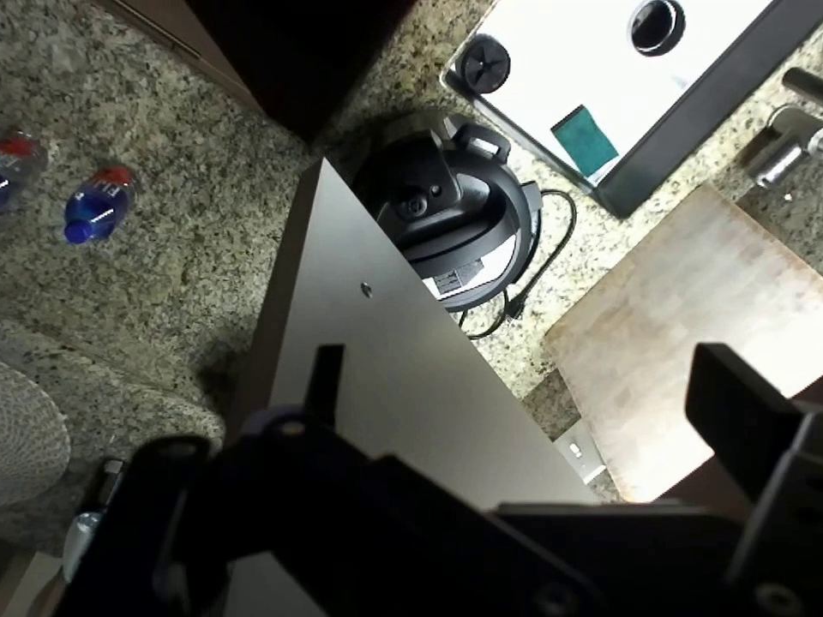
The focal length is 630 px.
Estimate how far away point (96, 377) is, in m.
1.031
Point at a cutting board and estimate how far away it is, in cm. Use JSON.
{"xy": [707, 285], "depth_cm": 92.0}
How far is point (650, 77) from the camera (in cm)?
108.9
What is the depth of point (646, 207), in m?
1.041
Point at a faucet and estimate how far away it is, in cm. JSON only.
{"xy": [802, 138], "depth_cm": 90.6}
